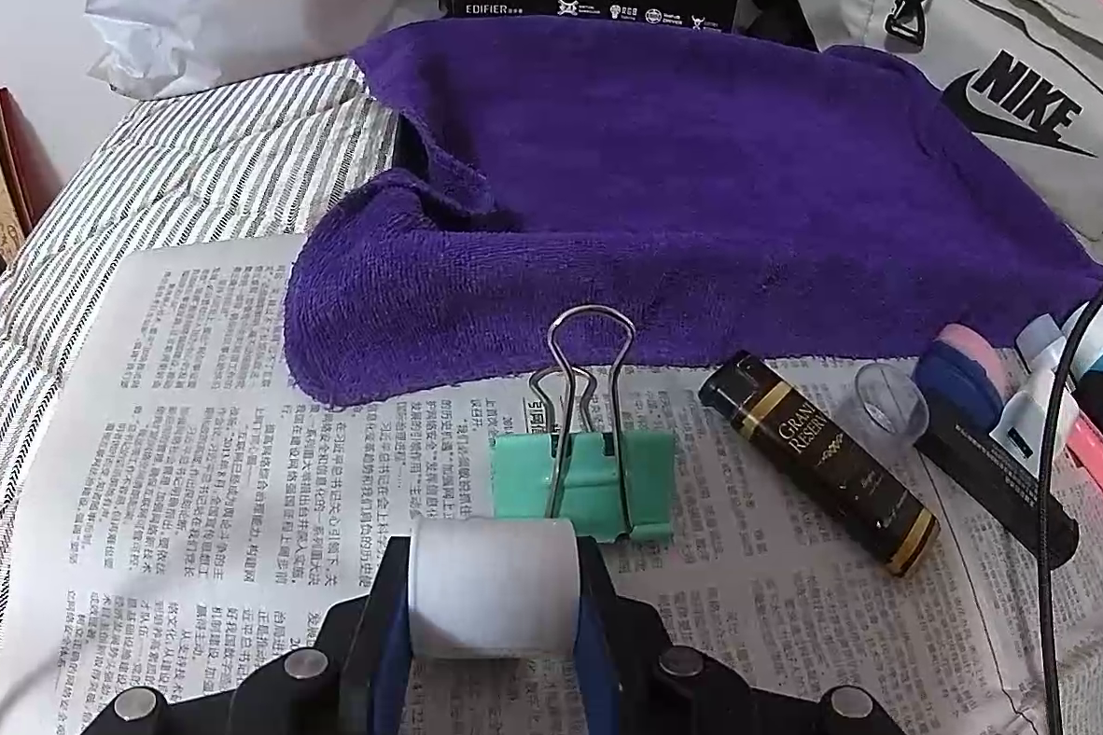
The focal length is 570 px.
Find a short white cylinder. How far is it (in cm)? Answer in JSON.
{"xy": [491, 588], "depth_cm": 9.6}
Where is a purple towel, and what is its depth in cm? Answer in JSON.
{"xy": [719, 188], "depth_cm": 20.9}
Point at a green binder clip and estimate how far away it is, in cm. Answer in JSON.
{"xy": [610, 483], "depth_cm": 12.3}
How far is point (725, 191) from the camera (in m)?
0.208
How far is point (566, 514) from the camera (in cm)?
12.1
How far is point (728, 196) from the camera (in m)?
0.206
